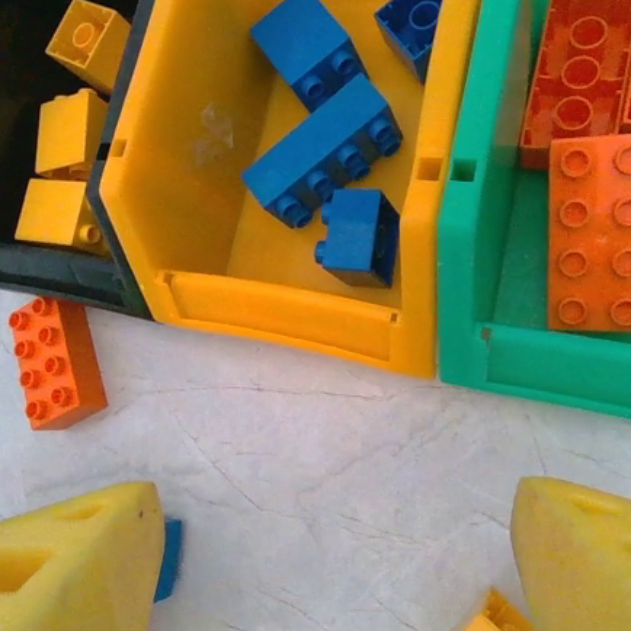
Query: From the camera's view, does the yellow-orange bin at pixel [173, 198] sit left or right of the gripper?
Result: Left
Query: Does the small blue studded brick at pixel [298, 37] lie to the left of the claw here? Write 1 for yes and 0 for no.
Result: 1
Query: Is the yellow lego at pixel [89, 41] left or right of the fingertips from this viewpoint?
Result: Left
Query: Vertically in the frame, which direction is the yellow lego at pixel [89, 41] from the yellow-orange bin at pixel [173, 198]: down or up?
Result: Up
Query: On the screen, which way vertically is the small blue studded brick at pixel [298, 37] from the yellow-orange bin at pixel [173, 198]? Up or down?
Result: Up
